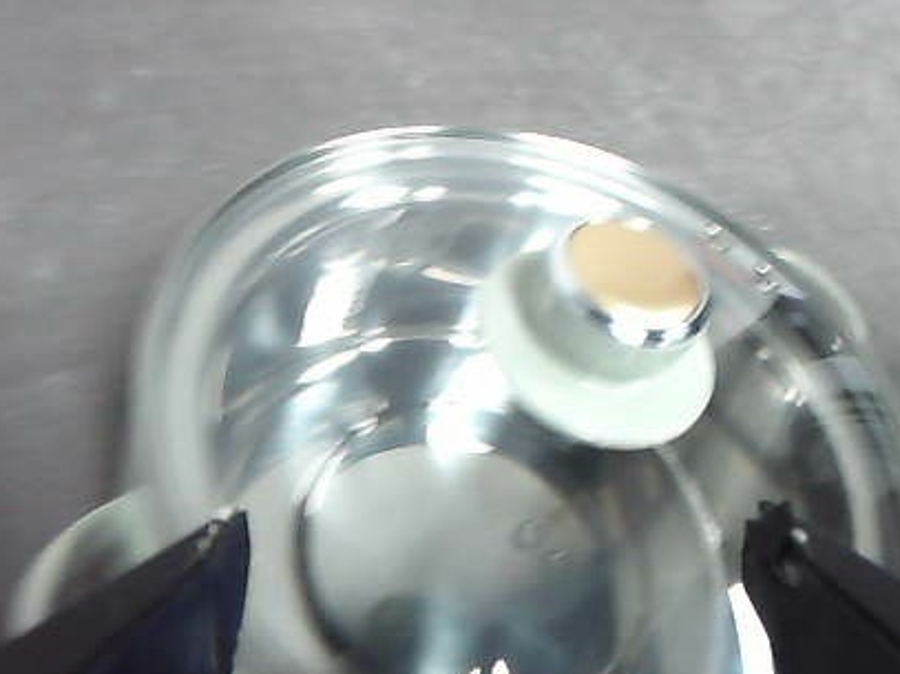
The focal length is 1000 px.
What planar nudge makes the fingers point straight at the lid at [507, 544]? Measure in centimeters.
right by 0.3, down by 15.5
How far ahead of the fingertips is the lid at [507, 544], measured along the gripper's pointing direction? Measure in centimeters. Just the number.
24.5
